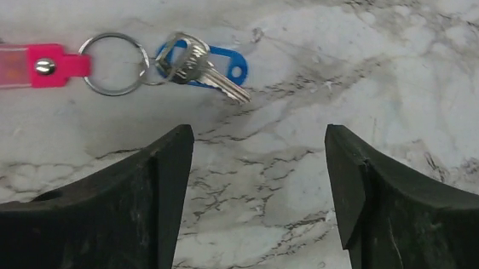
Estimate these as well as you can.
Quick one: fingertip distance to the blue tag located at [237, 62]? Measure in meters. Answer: Approx. 0.051 meters.
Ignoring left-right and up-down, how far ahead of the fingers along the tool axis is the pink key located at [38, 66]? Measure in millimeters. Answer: Approx. 19 millimeters.
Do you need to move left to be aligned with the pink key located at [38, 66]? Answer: Yes.
